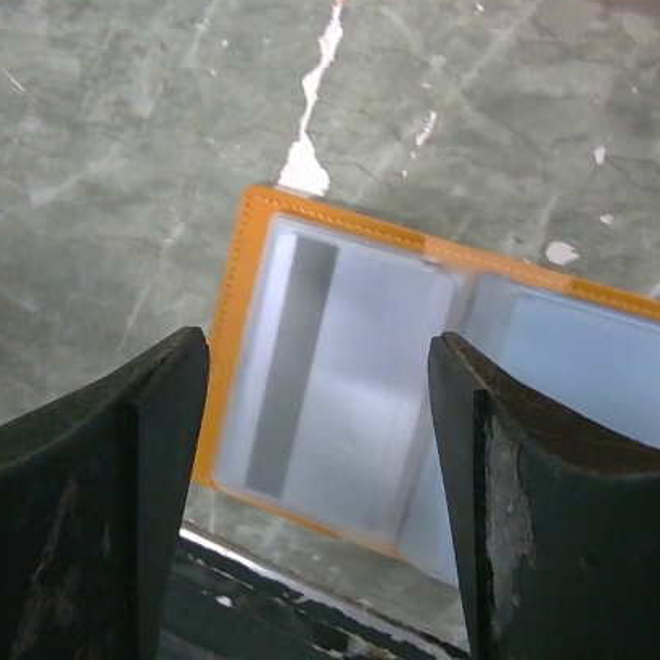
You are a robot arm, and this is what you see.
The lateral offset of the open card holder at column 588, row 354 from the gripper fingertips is 7 cm to the right.
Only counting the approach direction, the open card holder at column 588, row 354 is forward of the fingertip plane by 1 cm.
